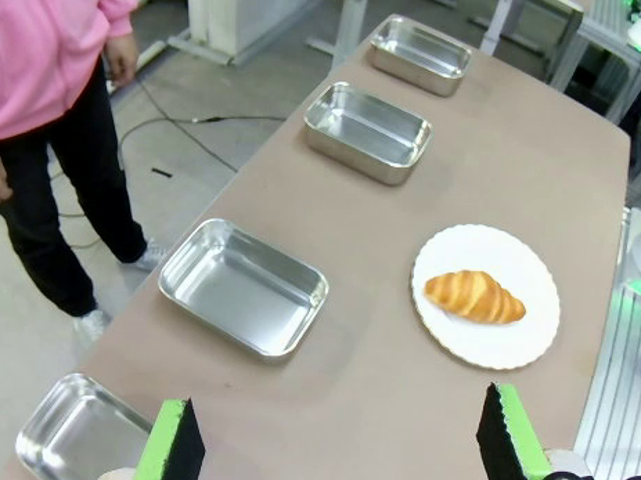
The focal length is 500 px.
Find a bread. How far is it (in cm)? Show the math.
Position in the image: (474, 295)
Endpoints: (471, 321), (477, 271)
Apparent size = √((477 − 471)² + (321 − 271)²) = 50 px
Actual size ≈ 6.6 cm
Depth = focal length × actual size / apparent size = 500 × 6.6 / 50 = 66.0 cm
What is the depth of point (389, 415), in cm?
57.8
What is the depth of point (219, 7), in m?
1.953
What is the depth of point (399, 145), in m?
0.799
